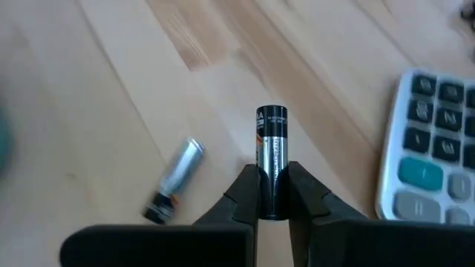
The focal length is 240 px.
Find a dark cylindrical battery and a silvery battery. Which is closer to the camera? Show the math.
Dark cylindrical battery: at (272, 159), depth ≈ 9.3 cm
Silvery battery: at (176, 180), depth ≈ 13.6 cm
Depths: 9.3 < 13.6
Answer: dark cylindrical battery
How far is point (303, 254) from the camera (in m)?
0.070
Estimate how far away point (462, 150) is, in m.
0.144
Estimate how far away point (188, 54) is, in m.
0.175
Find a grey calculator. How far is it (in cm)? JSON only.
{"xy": [430, 151], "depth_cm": 14.4}
